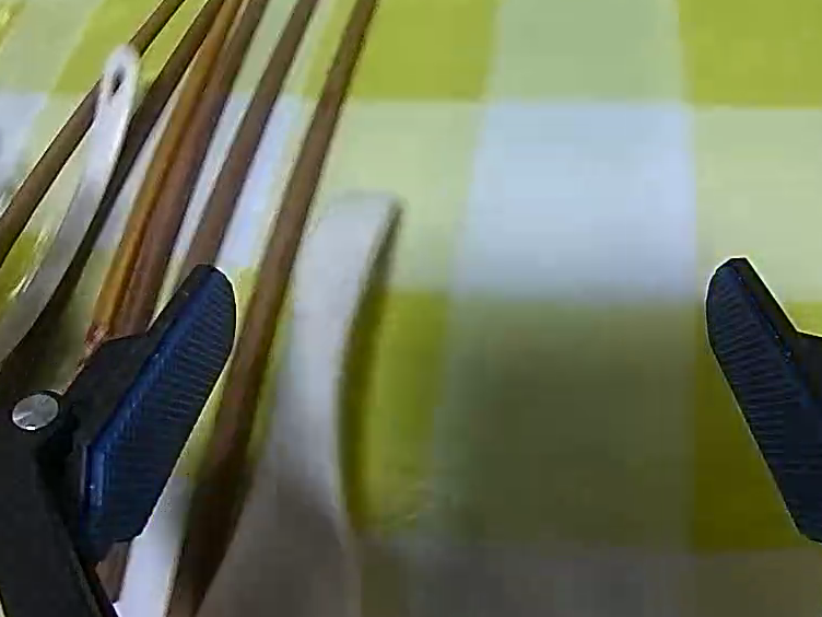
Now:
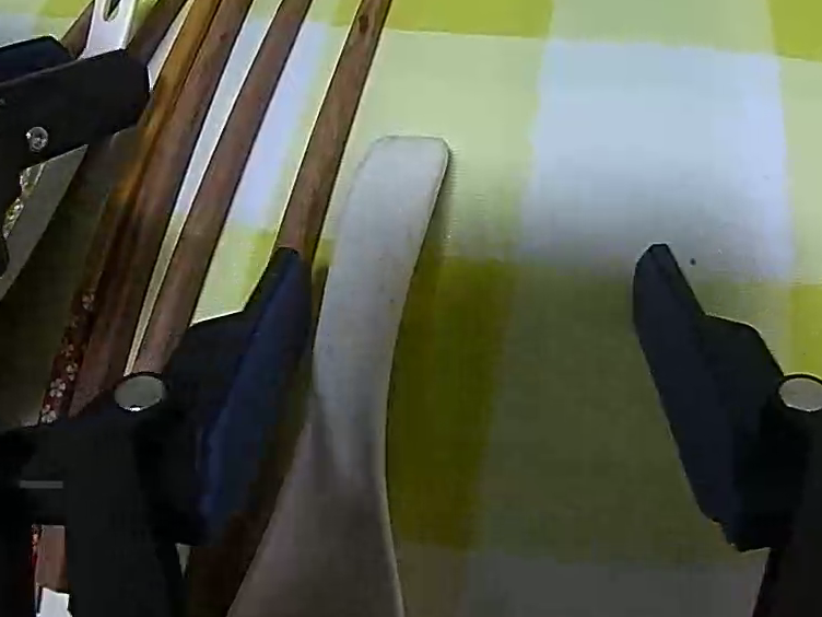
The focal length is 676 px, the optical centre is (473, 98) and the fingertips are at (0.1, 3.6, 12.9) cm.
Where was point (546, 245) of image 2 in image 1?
[486, 280]
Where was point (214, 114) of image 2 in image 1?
[203, 182]
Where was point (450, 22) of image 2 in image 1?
[404, 91]
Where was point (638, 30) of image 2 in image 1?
[570, 89]
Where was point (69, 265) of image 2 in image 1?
[78, 315]
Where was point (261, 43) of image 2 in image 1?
[243, 117]
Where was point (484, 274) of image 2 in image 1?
[432, 306]
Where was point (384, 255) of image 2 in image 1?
[333, 293]
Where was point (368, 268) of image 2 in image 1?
[320, 305]
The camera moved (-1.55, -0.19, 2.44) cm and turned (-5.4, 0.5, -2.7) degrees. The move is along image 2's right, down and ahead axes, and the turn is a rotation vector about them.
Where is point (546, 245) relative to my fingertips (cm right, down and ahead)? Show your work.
In image 1: (486, 280)
Lens distortion: small
With the camera's turn undone = (486, 280) rotated by (5.4, -0.5, 2.7) degrees = (473, 213)
Disparity in x = 473 - 546 = -73 px
Pixels from centre = 473 - 473 = 0 px
Depth = (focal length × move right - pixels from centre × move ahead) / disparity = (676 × (-1.55) - 0 × 2.44) / (-73) = (-1047.8 - 0) / (-73) = -1047.8 / (-73) = 14.4 cm
Right of the camera = (x - centre x) × depth / focal length = (546 - 473) × 14.4 / 676 = 1.6 cm
Down from the camera = (y - centre y) × depth / focal length = (245 - 98) × 14.4 / 676 = 3.1 cm
From the fingertips = (right, down, depth) - fingertips = (1.6, 3.1, 14.4) - (0.1, 3.6, 12.9) = (1.5, -0.5, 1.5) cm
Between the fingers? no
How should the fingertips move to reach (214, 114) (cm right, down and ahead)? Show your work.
In image 1: (203, 182)
Lens distortion: too large to triangulate
Estimated depth ≈ 16.1 cm
Right of the camera ≈ -6.5 cm
Down from the camera ≈ 0.4 cm
From the fingertips = (right, down, depth) - fingertips = (-6.5, 0.4, 16.1) - (0.1, 3.6, 12.9) = (-6.6, -3.2, 3.2) cm
Between the fingers? no
